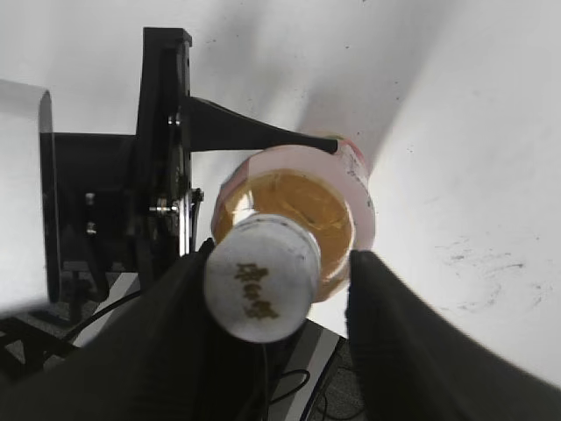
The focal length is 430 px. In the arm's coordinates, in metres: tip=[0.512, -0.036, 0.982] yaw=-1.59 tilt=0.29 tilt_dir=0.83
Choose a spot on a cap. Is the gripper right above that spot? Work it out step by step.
Cap: pixel (264, 269)
Going straight down, the gripper lands at: (278, 284)
Error right in the image: about -0.001 m
Error up in the image: about 0.010 m
Image right, in the arm's axes = (cos(yaw), sin(yaw)) = (cos(-1.59), sin(-1.59)) = (-0.019, -1.000)
Image up, in the arm's axes = (-sin(yaw), cos(yaw)) = (1.000, -0.019)
Move = error right * image right + error up * image up = -0.001 * (-0.019, -1.000) + 0.010 * (1.000, -0.019) = (0.010, 0.001) m
Goal = tip + move = (0.512, -0.036) + (0.010, 0.001) = (0.522, -0.035) m
Length of the move = sqrt(0.010^2 + 0.001^2) = 0.010 m
Lined up (within 0.02 m)? 0.010 < 0.02, so yes
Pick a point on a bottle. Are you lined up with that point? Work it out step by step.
Bottle: pixel (294, 210)
Going straight down, the gripper lands at: (278, 284)
Error right in the image: about 0.000 m
Error up in the image: about 0.015 m
Image right, in the arm's axes = (cos(yaw), sin(yaw)) = (cos(-1.59), sin(-1.59)) = (-0.019, -1.000)
Image up, in the arm's axes = (-sin(yaw), cos(yaw)) = (1.000, -0.019)
Move = error right * image right + error up * image up = 0.000 * (-0.019, -1.000) + 0.015 * (1.000, -0.019) = (0.015, 0.000) m
Goal = tip + move = (0.512, -0.036) + (0.015, 0.000) = (0.527, -0.036) m
Length of the move = sqrt(0.015^2 + 0.000^2) = 0.015 m
Lined up (within 0.02 m)? 0.015 < 0.02, so yes
